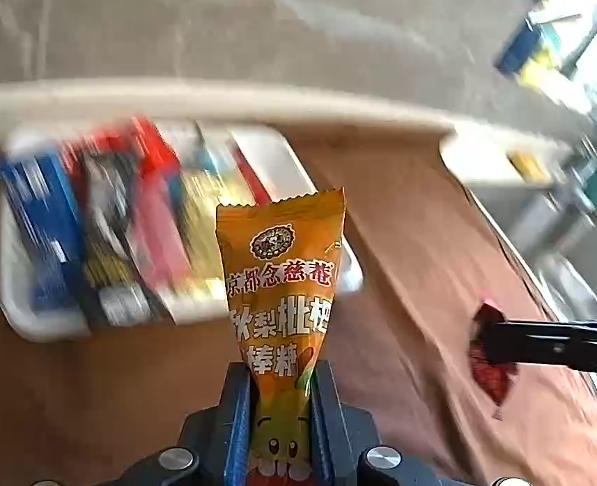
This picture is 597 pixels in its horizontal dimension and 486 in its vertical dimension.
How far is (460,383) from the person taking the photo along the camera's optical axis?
0.35 meters

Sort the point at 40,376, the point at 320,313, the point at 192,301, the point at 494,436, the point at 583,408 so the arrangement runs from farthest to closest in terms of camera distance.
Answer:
the point at 583,408 → the point at 494,436 → the point at 192,301 → the point at 40,376 → the point at 320,313

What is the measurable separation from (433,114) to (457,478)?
0.51 m

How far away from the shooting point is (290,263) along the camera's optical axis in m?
0.12

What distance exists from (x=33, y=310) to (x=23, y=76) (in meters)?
0.20

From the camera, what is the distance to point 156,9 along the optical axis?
0.31 meters

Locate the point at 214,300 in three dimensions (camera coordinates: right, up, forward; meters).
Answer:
(-0.058, -0.040, 0.294)

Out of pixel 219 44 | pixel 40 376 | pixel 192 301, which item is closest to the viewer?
pixel 40 376

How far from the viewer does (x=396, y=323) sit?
38.1 centimetres

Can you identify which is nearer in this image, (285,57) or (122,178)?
(122,178)

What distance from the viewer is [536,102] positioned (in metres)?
0.75

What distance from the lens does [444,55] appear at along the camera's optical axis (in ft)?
1.73

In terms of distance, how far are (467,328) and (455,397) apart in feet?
0.34

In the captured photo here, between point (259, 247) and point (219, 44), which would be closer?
point (259, 247)

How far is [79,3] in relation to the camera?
0.27 metres

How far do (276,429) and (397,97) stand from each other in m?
0.54

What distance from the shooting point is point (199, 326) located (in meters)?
0.30

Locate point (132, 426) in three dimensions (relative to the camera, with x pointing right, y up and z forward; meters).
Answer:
(-0.102, -0.112, 0.235)

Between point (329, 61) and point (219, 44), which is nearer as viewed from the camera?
point (219, 44)

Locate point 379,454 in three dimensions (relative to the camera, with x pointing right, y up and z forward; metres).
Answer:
(0.016, -0.042, 0.077)

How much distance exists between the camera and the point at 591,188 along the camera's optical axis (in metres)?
0.88

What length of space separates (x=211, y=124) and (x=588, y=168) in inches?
36.25

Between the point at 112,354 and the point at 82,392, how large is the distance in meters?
0.04
